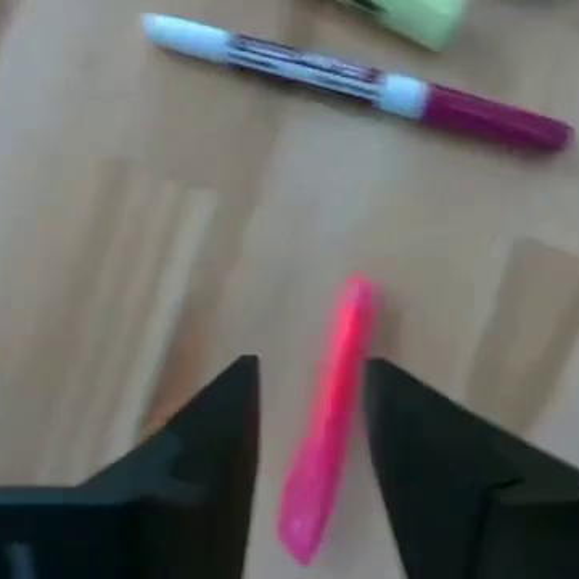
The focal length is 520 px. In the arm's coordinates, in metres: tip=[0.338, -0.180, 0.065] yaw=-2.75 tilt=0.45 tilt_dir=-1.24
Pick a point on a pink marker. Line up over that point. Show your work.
Pink marker: pixel (312, 480)
Spot straight below the gripper: (299, 373)
Gap right in the image ≈ 0.003 m
Gap up in the image ≈ -0.032 m
Image right, in the arm's axes = (cos(yaw), sin(yaw)) = (cos(-2.75), sin(-2.75)) = (-0.924, -0.382)
Image up, in the arm's axes = (-sin(yaw), cos(yaw)) = (0.382, -0.924)
Move = gap right × image right + gap up × image up = 0.003 × (-0.924, -0.382) + (-0.032) × (0.382, -0.924) = (-0.015, 0.028) m
Target = tip + move = (0.338, -0.180) + (-0.015, 0.028) = (0.323, -0.152) m
Length of the move = √((-0.015)² + 0.028²) = 0.032 m
Lined up before moving (within 0.02 m)? 0.032 ≥ 0.02, so no
